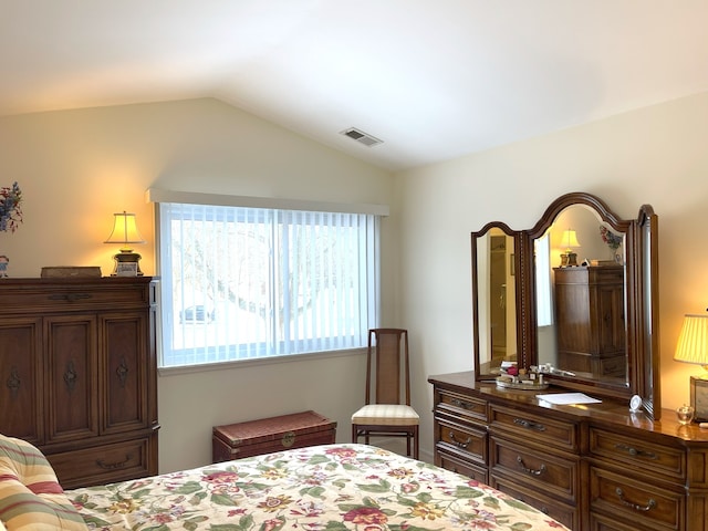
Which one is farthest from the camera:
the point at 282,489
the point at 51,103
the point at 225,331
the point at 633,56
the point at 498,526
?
the point at 225,331

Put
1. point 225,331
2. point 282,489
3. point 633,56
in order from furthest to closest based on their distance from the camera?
point 225,331
point 633,56
point 282,489

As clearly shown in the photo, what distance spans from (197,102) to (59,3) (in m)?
1.94

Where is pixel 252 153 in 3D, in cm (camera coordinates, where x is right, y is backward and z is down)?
(-75, -405, -83)

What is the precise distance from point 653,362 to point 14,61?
10.4ft

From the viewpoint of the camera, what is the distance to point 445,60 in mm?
2842

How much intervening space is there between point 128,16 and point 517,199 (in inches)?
97.8

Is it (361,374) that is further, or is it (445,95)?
(361,374)

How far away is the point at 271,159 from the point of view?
13.5ft

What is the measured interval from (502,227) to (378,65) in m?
1.28

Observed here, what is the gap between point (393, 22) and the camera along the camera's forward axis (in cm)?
260

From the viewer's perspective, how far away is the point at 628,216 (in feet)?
9.64

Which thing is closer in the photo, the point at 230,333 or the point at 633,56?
the point at 633,56

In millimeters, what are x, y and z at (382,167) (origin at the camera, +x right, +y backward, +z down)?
(238, -4605, -825)

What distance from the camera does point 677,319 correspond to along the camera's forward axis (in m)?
2.72

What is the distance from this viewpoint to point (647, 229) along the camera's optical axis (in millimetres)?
2627

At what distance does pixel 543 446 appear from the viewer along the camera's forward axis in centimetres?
280

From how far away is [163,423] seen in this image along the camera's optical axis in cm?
365

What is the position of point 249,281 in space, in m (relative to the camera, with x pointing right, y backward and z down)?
(-0.76, -4.00, 0.12)

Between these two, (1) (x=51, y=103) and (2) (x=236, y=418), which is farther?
(2) (x=236, y=418)

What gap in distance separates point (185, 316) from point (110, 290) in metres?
0.82

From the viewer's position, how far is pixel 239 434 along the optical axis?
3.61 metres

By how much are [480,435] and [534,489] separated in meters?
0.43
